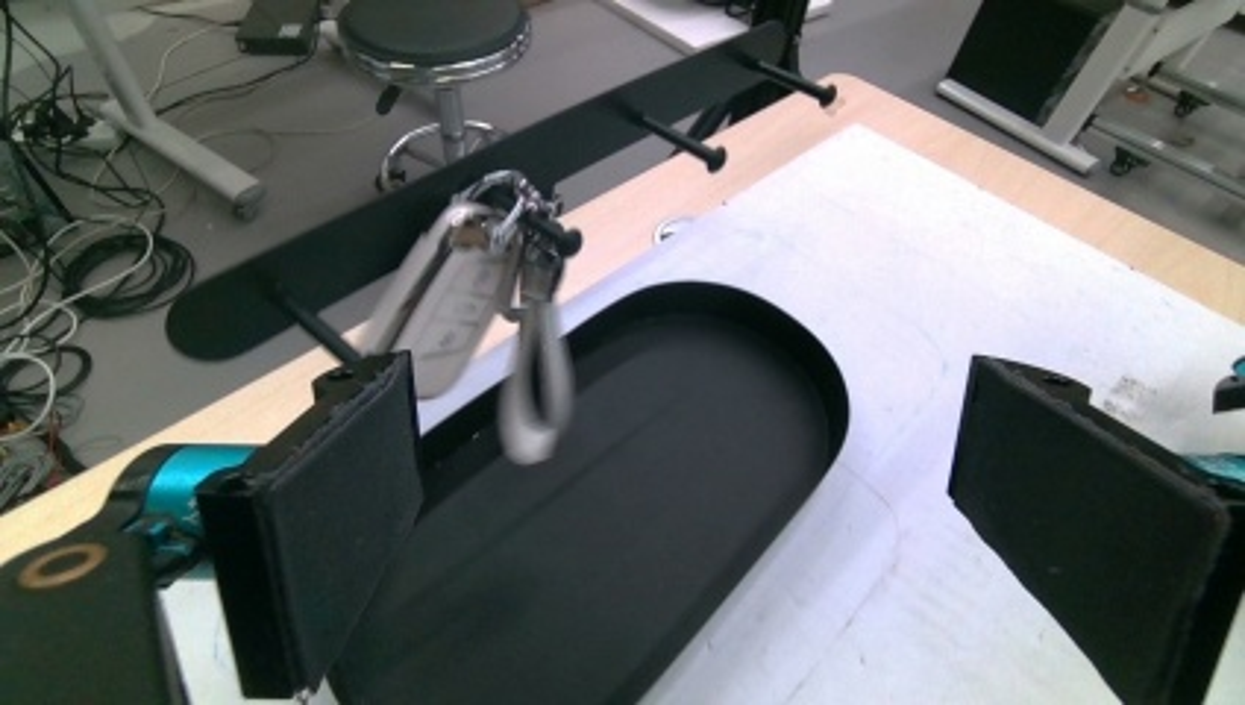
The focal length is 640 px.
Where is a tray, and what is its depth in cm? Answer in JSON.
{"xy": [576, 556], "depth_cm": 30.6}
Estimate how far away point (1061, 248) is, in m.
0.503
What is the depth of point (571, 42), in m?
2.031
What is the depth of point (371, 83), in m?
1.782
